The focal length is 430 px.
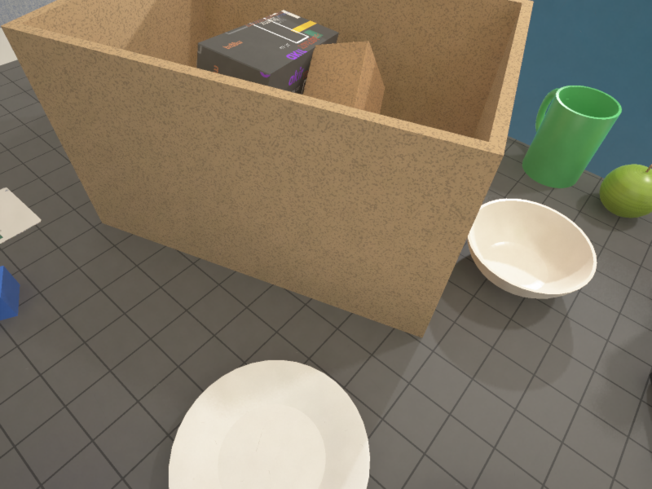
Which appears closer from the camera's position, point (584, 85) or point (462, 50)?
point (462, 50)

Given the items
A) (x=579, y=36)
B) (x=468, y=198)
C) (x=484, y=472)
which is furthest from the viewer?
(x=579, y=36)

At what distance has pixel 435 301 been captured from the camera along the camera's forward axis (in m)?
0.369

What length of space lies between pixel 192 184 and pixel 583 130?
1.467 feet

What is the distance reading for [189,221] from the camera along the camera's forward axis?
1.389ft

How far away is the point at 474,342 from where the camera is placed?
0.415 m

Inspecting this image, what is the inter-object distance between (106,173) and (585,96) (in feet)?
1.875

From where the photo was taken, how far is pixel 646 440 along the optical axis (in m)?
0.362

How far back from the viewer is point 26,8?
2.212m

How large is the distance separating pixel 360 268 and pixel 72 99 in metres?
0.282

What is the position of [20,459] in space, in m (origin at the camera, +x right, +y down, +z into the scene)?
(-0.237, 0.167, 0.332)

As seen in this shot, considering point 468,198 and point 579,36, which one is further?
point 579,36

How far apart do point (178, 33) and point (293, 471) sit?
1.577ft

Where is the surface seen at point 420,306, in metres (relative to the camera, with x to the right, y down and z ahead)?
(0.084, 0.055, 0.381)

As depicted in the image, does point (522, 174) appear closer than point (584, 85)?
Yes

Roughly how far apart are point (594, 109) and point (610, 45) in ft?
1.006

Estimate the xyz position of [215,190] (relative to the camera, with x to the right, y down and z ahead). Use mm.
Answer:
(-96, -47, 373)

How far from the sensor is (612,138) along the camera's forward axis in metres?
0.827

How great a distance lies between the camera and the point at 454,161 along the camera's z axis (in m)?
0.264

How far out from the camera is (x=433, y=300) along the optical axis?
0.368 meters

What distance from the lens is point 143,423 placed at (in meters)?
0.353

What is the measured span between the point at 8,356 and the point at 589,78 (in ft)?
3.177

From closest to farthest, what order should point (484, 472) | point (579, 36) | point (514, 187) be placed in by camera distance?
1. point (484, 472)
2. point (514, 187)
3. point (579, 36)
